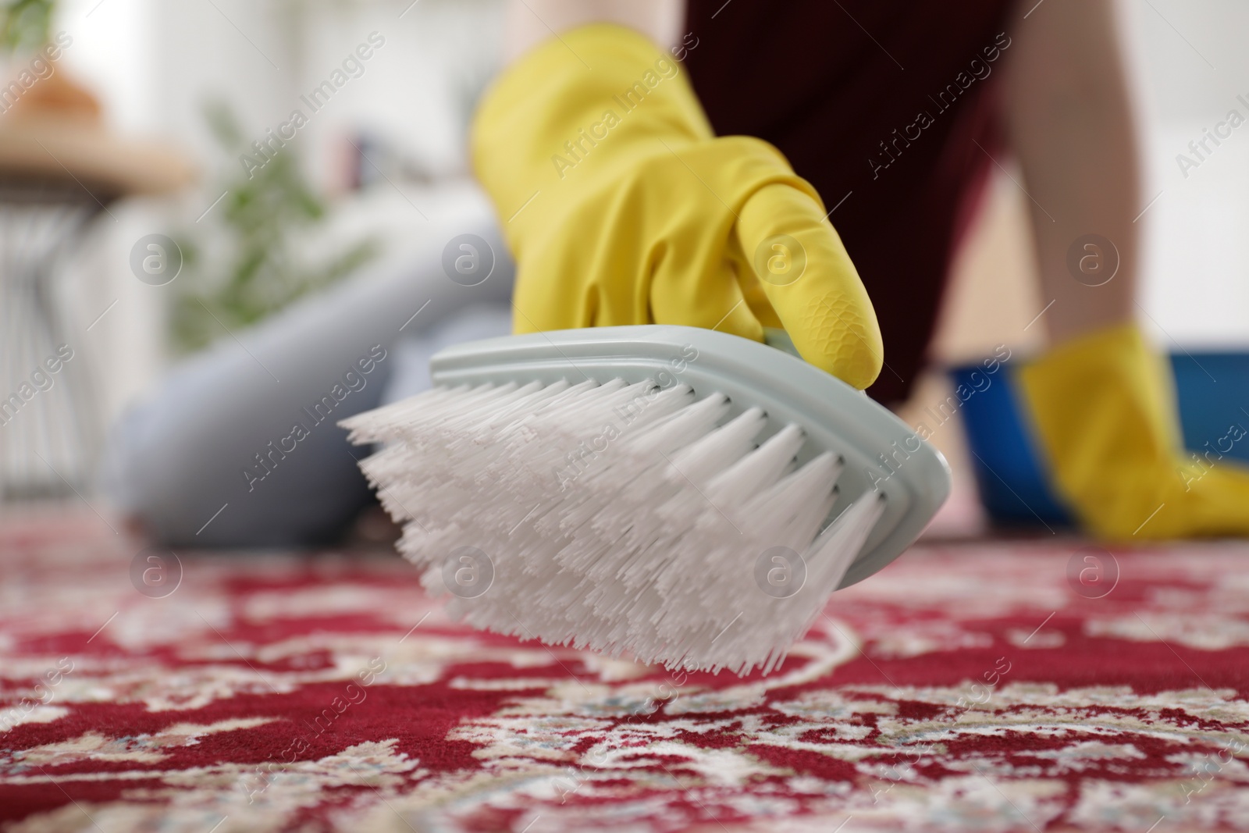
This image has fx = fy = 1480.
Which is nearer to us in this shot, the yellow rubber glove @ (660, 208) or the green houseplant @ (254, 245)?
Answer:
the yellow rubber glove
What is the length of the scrub brush at its widest or tallest, whichever is longer? (in mm)
Answer:
about 142 millimeters
For this image, determine the depth of the gray plastic brush body. (in mm)
Answer:
about 356 millimeters
